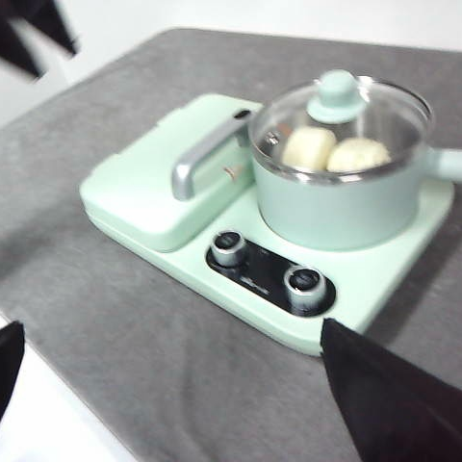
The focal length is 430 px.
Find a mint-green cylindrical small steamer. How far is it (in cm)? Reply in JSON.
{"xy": [349, 204], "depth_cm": 36.7}
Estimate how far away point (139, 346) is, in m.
0.445
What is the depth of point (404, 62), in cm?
72.9
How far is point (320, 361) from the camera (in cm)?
38.9
